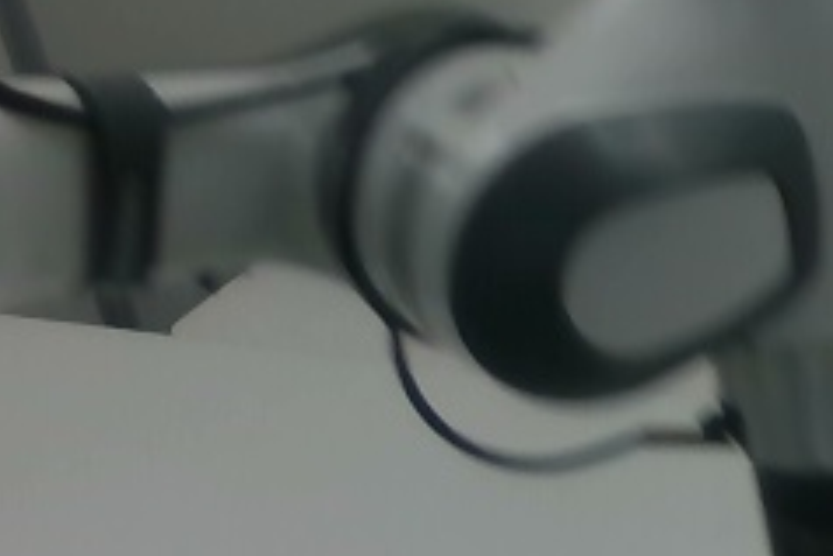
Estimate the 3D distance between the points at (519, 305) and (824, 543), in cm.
16.1
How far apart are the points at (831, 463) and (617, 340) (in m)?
0.107
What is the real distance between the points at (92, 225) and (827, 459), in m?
0.233
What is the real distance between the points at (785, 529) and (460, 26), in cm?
19.3
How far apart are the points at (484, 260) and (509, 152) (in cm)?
3.0
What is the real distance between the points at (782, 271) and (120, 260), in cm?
19.8
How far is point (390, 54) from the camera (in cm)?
65.2
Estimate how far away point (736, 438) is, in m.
0.684
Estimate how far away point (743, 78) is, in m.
0.595
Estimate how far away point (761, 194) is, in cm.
59.1
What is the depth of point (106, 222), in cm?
62.5
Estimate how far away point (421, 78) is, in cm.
62.7
